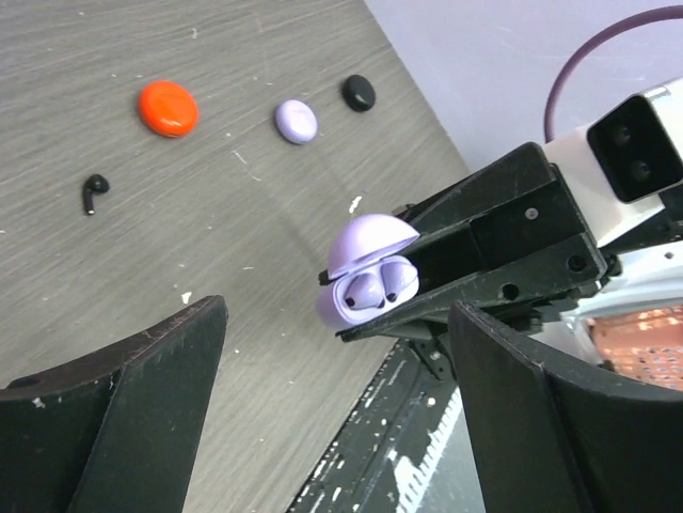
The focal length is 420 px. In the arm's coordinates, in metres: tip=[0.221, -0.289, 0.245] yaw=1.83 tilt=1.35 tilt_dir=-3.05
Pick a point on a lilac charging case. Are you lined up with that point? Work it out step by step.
Lilac charging case: pixel (368, 243)
Going straight down, the gripper lands at: (151, 373)
Gap right in the image ≈ 0.010 m
Gap up in the image ≈ 0.024 m
Image right, in the arm's axes = (cos(yaw), sin(yaw)) = (cos(1.83), sin(1.83)) = (-0.256, 0.967)
Image up, in the arm's axes = (-sin(yaw), cos(yaw)) = (-0.967, -0.256)
Move = gap right × image right + gap up × image up = 0.010 × (-0.256, 0.967) + 0.024 × (-0.967, -0.256) = (-0.026, 0.004) m
New position = tip + move = (0.221, -0.289) + (-0.026, 0.004) = (0.195, -0.285) m
Distance to move = √((-0.026)² + 0.004²) = 0.026 m
Lined up (within 0.02 m)? 0.026 ≥ 0.02, so no
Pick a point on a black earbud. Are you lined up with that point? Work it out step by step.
Black earbud: pixel (96, 184)
Going straight down, the gripper lands at: (151, 373)
Gap right in the image ≈ -0.068 m
Gap up in the image ≈ 0.132 m
Image right, in the arm's axes = (cos(yaw), sin(yaw)) = (cos(1.83), sin(1.83)) = (-0.256, 0.967)
Image up, in the arm's axes = (-sin(yaw), cos(yaw)) = (-0.967, -0.256)
Move = gap right × image right + gap up × image up = -0.068 × (-0.256, 0.967) + 0.132 × (-0.967, -0.256) = (-0.110, -0.100) m
New position = tip + move = (0.221, -0.289) + (-0.110, -0.100) = (0.111, -0.389) m
Distance to move = √((-0.110)² + (-0.100)²) = 0.149 m
Lined up (within 0.02 m)? 0.149 ≥ 0.02, so no
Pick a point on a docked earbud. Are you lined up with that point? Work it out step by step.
Docked earbud: pixel (364, 294)
Going straight down, the gripper lands at: (151, 373)
Gap right in the image ≈ 0.016 m
Gap up in the image ≈ 0.008 m
Image right, in the arm's axes = (cos(yaw), sin(yaw)) = (cos(1.83), sin(1.83)) = (-0.256, 0.967)
Image up, in the arm's axes = (-sin(yaw), cos(yaw)) = (-0.967, -0.256)
Move = gap right × image right + gap up × image up = 0.016 × (-0.256, 0.967) + 0.008 × (-0.967, -0.256) = (-0.012, 0.013) m
New position = tip + move = (0.221, -0.289) + (-0.012, 0.013) = (0.209, -0.276) m
Distance to move = √((-0.012)² + 0.013²) = 0.018 m
Lined up (within 0.02 m)? 0.018 < 0.02, so yes
